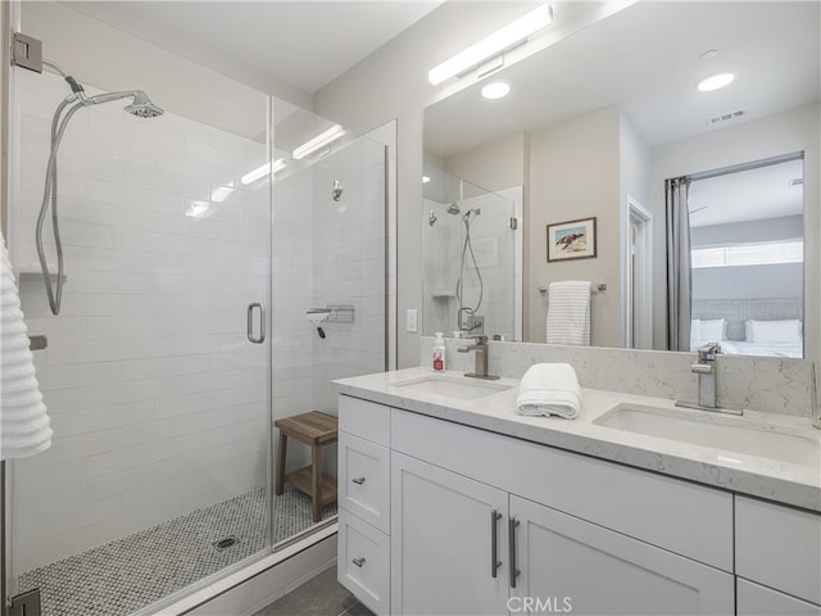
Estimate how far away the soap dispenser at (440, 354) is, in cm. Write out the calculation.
Edge pixels: (439, 332), (439, 371)
True size ≈ 17.6 cm
Size in the image = 371 − 332 = 39 px
Focal length ≈ 380 px
Depth = focal length × true size / size in the image = 380 × 17.6 / 39 = 171.5 cm
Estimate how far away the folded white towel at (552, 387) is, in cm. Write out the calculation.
Edge pixels: (516, 395), (581, 395)
True size ≈ 16.9 cm
Size in the image = 581 − 516 = 65 px
Depth = focal length × true size / size in the image = 380 × 16.9 / 65 = 98.8 cm
